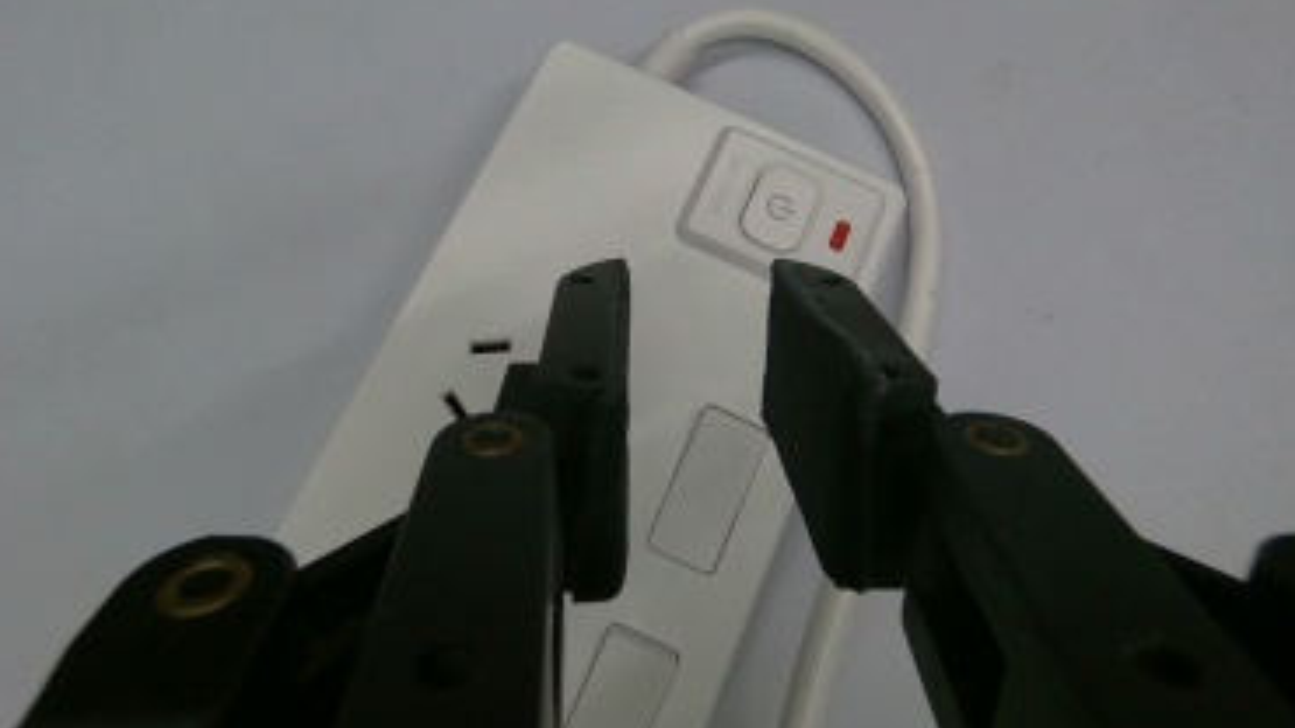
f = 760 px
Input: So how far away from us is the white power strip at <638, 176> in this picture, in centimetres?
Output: It's 15.9 cm away.
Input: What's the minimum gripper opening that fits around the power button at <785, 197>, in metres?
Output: 0.013 m wide.
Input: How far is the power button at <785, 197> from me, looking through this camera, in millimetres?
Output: Roughly 157 mm from the viewpoint.
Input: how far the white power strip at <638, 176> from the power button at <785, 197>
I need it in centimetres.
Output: roughly 3.1 cm
